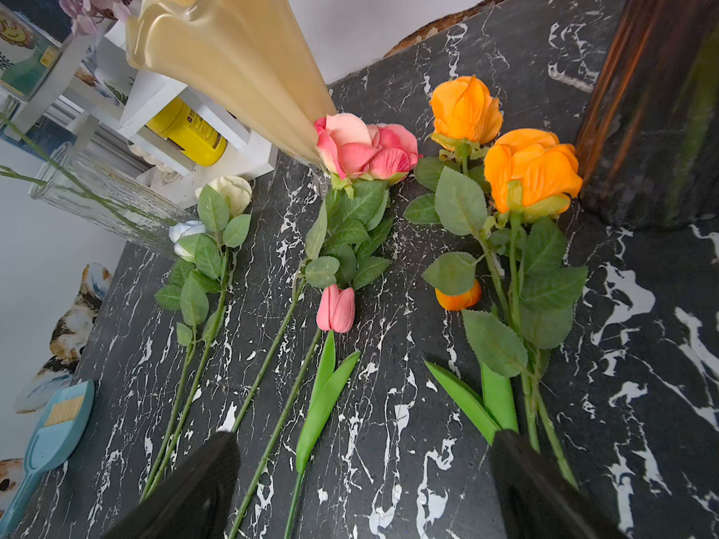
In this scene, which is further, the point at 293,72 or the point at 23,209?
the point at 23,209

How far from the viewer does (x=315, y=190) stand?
0.418 m

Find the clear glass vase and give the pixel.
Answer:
(105, 196)

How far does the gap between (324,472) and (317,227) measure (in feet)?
0.733

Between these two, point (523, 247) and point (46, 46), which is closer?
point (523, 247)

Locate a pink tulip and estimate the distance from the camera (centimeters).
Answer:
(336, 308), 29.2 centimeters

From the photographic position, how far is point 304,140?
31.9cm

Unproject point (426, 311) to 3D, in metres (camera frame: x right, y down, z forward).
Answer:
(0.062, 0.036, 0.280)

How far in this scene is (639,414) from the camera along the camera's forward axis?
184mm

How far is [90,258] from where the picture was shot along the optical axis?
688 millimetres

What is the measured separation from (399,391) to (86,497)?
0.502 m

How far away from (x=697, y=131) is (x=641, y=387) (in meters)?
0.141

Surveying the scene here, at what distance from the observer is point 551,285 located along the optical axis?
0.229 meters

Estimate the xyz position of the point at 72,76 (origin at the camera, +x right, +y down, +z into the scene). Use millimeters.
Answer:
(-377, -237, 405)

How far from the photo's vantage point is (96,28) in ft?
1.125

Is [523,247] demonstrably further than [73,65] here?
No

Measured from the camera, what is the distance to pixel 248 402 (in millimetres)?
345

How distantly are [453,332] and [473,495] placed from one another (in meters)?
0.111

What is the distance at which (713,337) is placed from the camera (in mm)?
180

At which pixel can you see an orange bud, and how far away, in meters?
(458, 299), 0.244 meters

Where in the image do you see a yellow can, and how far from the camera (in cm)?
(185,130), 51.1 cm
